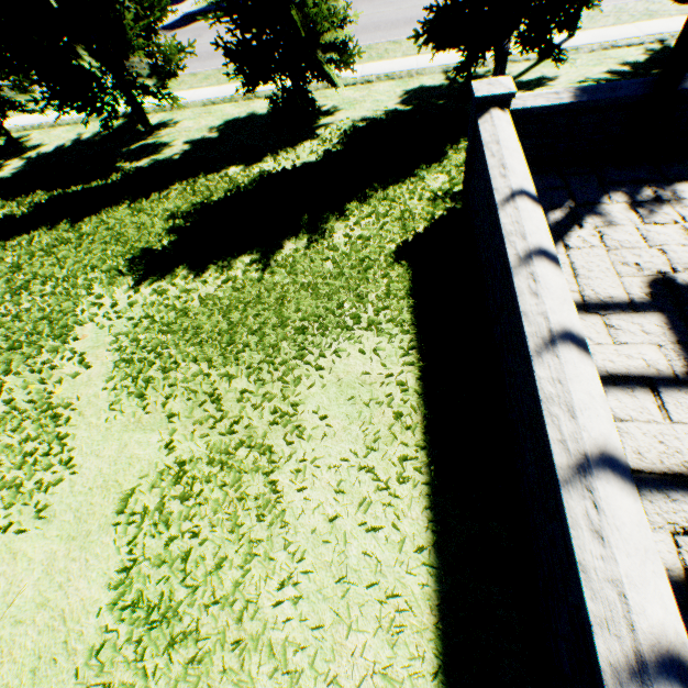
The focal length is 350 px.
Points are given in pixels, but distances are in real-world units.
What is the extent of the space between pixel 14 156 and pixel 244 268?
1330 centimetres

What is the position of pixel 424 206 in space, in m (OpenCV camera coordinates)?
(1.30, -2.23, 5.67)

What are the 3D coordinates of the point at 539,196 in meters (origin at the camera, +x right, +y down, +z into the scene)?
(2.43, -1.85, 4.39)

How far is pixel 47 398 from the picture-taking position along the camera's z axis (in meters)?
4.14

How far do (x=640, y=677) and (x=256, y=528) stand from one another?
7.95 feet

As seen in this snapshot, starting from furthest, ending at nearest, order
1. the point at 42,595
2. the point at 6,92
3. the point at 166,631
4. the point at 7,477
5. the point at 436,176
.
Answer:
the point at 6,92 > the point at 436,176 > the point at 7,477 > the point at 42,595 > the point at 166,631

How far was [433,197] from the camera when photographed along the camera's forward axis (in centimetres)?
591

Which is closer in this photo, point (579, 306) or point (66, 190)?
point (579, 306)

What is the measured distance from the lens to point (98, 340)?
4.75 metres

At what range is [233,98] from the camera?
39.5 ft

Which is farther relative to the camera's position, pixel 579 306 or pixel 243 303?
pixel 243 303

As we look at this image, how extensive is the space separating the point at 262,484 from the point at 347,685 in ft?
4.88

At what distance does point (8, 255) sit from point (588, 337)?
31.2 feet

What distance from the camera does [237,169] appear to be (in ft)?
28.9

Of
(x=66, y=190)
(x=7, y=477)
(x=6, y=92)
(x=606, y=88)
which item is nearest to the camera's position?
(x=7, y=477)

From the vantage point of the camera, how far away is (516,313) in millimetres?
2716

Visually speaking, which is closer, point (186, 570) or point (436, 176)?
point (186, 570)

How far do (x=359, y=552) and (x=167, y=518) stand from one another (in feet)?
5.53

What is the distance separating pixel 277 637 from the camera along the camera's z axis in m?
2.42

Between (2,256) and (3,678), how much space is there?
7143mm

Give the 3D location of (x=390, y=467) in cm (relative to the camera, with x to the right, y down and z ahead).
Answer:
(40, 107, 303)

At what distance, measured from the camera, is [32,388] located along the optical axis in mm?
4306

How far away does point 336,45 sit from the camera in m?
9.11
